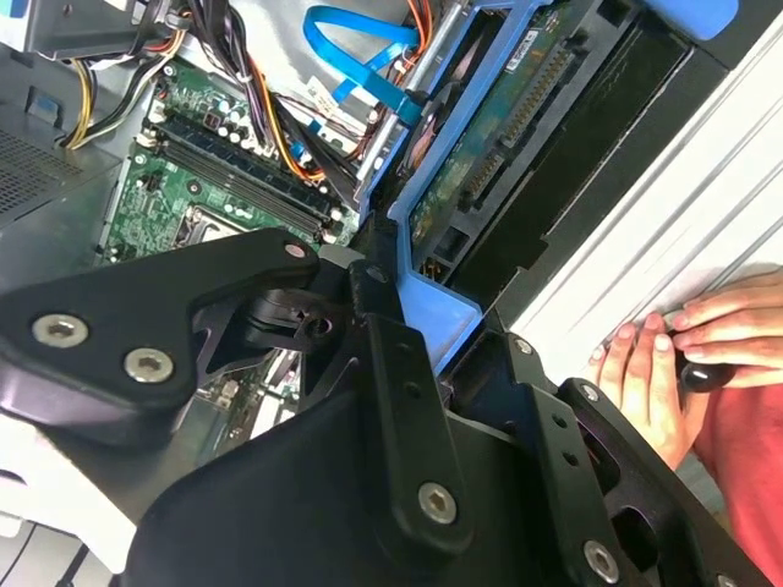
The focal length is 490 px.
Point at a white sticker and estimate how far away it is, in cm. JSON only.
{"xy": [324, 103], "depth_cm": 30.7}
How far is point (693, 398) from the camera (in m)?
0.446
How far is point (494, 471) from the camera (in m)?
0.087
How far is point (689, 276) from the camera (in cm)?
42.9
